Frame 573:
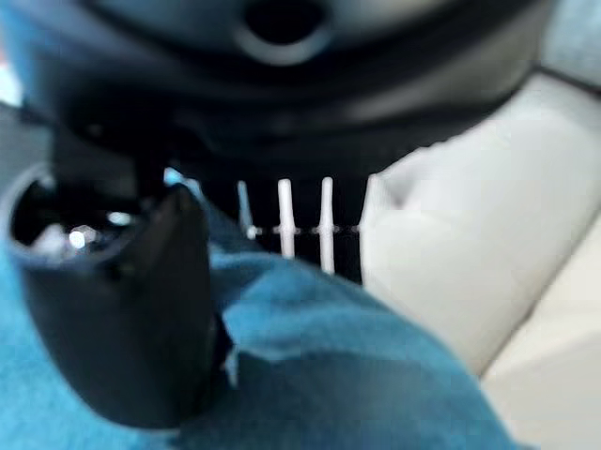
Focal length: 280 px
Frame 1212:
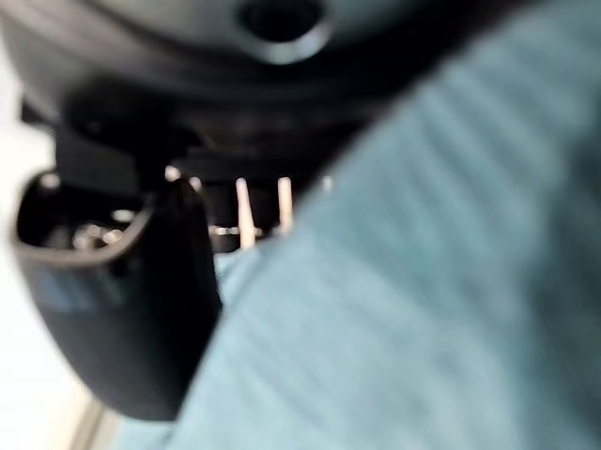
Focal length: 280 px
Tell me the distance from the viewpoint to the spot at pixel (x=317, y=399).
I'd say 4.8 cm.
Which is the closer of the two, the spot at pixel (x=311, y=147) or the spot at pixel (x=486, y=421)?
Closer: the spot at pixel (x=486, y=421)
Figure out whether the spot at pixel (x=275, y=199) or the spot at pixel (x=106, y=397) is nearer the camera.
The spot at pixel (x=106, y=397) is nearer the lens.
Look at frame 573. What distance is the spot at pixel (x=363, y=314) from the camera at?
I'd say 9.2 cm.
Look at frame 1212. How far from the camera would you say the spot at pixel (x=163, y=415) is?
Close to 7.6 cm.
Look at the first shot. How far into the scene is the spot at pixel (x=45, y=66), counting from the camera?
The depth is 4.4 cm.
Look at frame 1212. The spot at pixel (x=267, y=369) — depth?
Looks like 5.2 cm.
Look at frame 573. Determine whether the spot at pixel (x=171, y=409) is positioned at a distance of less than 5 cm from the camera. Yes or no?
No.
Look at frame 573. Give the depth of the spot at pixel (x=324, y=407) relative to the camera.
I'd estimate 7.5 cm.
